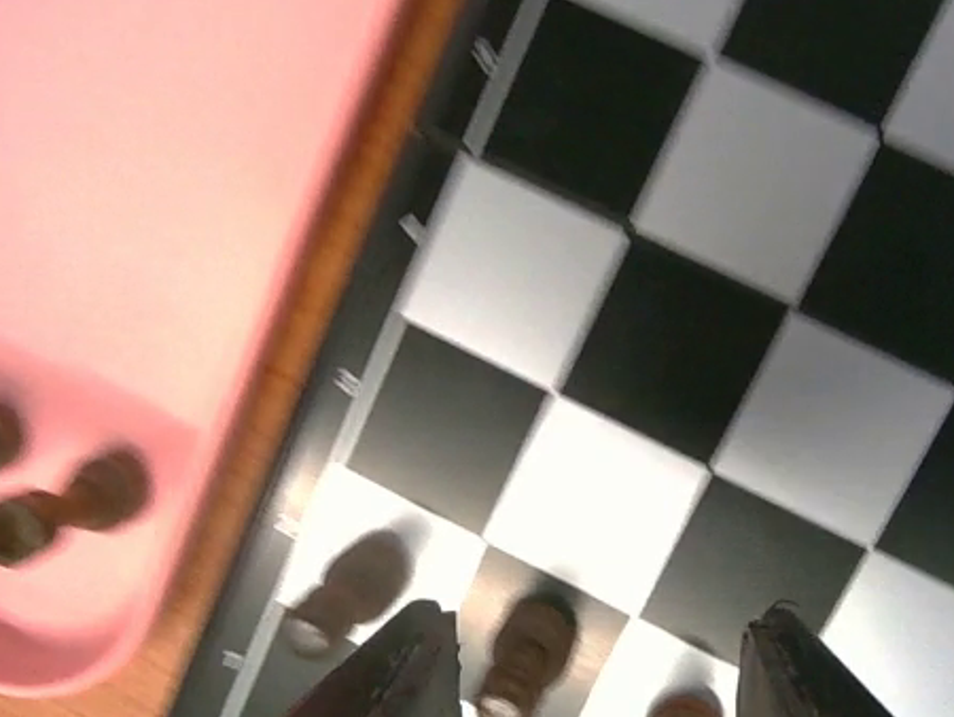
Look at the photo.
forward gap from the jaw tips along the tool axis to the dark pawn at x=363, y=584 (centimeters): 4
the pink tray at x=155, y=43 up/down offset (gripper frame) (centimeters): up: 6
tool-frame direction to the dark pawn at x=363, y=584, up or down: down
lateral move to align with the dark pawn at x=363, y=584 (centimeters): left: 4
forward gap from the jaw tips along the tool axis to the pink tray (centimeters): 11
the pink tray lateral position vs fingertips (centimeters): left: 9
